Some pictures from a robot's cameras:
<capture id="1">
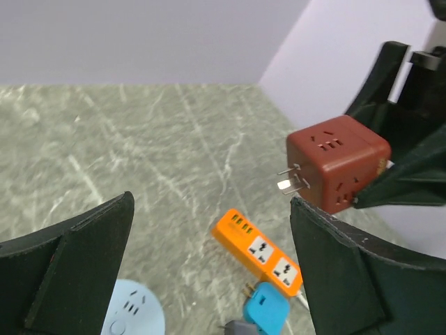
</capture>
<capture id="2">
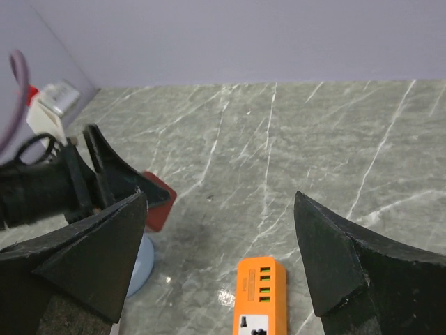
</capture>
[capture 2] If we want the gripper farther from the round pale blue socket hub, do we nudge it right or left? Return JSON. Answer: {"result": "right"}
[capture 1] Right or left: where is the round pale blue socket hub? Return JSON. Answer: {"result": "left"}
